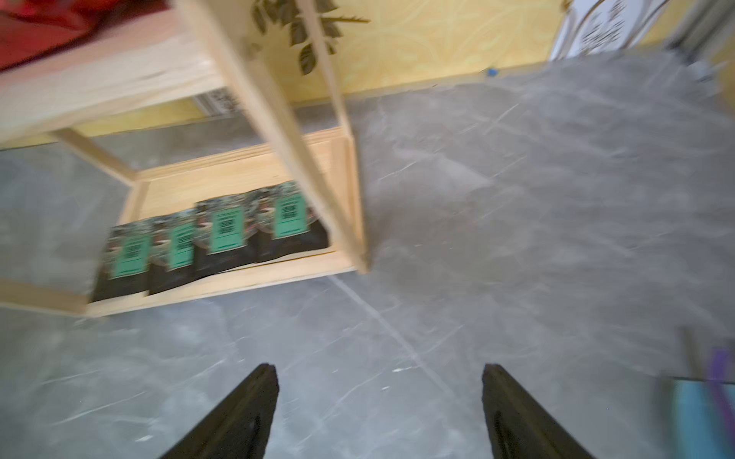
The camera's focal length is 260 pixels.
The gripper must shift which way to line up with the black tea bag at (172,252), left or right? Left, that's it.
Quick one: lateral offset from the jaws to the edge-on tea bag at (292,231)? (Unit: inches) Something like 4in left.
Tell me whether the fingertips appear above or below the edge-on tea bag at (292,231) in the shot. In the shot, the fingertips are below the edge-on tea bag at (292,231).
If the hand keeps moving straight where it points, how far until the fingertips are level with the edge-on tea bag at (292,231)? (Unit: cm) The edge-on tea bag at (292,231) is 18cm ahead.
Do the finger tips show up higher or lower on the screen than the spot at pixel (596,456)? The finger tips are higher in the image.
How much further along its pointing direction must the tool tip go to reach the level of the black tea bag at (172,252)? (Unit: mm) Close to 182mm.
